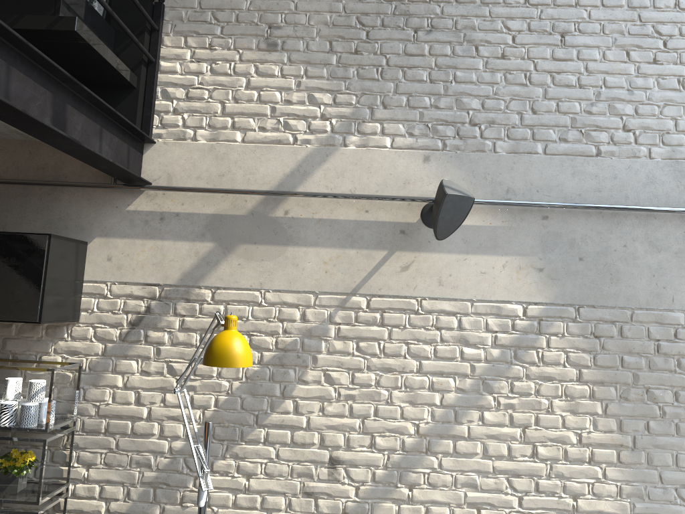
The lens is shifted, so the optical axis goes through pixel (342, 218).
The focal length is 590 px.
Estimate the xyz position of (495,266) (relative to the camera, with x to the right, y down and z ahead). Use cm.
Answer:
(80, 25, 308)

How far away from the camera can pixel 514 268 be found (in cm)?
308

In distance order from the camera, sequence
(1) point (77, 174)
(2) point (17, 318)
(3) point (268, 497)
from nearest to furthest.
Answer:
(2) point (17, 318) → (3) point (268, 497) → (1) point (77, 174)

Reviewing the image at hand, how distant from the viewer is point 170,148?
3.23 metres

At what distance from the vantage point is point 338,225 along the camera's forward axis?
314 centimetres

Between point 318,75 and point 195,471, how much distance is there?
217 centimetres

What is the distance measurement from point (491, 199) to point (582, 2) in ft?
4.06

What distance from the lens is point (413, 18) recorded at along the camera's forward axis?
10.8 feet

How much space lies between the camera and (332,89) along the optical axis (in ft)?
10.7

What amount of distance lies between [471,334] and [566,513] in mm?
970

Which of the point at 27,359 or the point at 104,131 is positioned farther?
the point at 27,359

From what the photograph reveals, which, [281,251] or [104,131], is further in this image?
[281,251]

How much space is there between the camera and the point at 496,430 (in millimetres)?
2964

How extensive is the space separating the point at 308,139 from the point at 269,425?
151 centimetres

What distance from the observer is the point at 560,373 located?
9.82 feet

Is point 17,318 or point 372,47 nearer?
point 17,318

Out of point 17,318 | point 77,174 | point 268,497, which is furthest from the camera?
point 77,174

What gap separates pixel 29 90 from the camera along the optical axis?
6.99 ft

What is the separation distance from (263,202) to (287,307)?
574mm

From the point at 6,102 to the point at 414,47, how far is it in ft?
6.86

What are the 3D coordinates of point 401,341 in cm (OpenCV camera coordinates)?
(30, 63, 305)

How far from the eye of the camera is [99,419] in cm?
305

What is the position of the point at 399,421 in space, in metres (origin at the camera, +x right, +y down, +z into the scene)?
(0.29, 1.02, 2.99)
